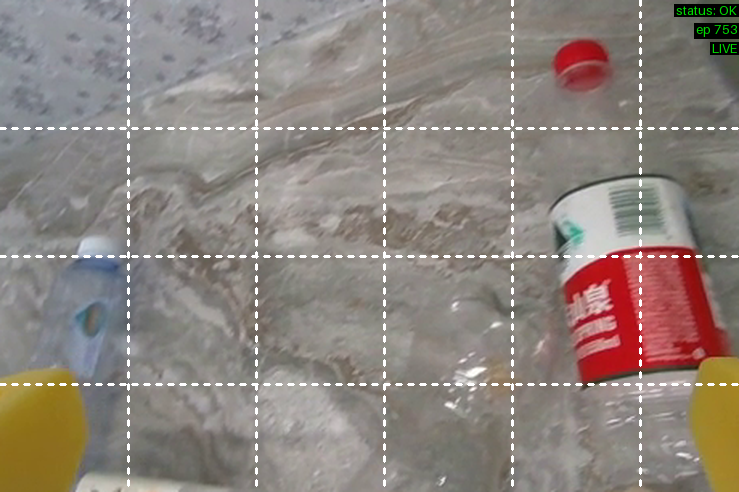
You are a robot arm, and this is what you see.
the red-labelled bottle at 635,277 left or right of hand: right
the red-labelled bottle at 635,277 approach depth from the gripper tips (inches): 6.0
